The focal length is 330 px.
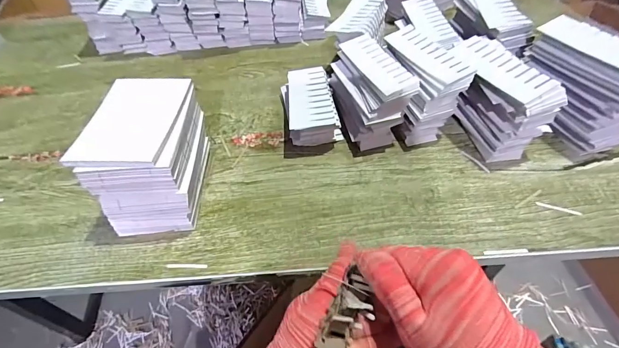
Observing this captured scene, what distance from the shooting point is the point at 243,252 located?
0.33 meters

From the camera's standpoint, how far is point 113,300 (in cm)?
80.0

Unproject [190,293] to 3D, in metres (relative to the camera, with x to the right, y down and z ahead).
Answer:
(-0.288, 0.288, 0.798)

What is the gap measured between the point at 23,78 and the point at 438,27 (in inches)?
25.82

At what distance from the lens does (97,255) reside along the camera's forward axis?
1.087ft

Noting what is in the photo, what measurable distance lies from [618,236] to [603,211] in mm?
28

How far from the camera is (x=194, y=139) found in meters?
0.34

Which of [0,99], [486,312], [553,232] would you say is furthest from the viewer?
[0,99]

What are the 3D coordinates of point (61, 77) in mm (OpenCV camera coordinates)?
(-418, -162, 553)

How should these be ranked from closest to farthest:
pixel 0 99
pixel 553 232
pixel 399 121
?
pixel 553 232
pixel 399 121
pixel 0 99

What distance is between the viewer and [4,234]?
0.35 m

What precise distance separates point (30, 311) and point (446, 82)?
80.8 cm

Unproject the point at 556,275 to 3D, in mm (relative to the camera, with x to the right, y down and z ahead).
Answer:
(569, 235, 773)

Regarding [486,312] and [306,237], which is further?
[306,237]

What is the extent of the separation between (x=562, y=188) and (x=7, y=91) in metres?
0.78

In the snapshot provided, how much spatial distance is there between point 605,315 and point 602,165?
0.56m

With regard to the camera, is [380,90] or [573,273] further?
[573,273]

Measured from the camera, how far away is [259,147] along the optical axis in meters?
0.42

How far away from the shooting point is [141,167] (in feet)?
0.90

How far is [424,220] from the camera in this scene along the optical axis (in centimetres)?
33.4

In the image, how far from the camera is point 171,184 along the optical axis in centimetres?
28.9

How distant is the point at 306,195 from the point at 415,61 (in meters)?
0.20
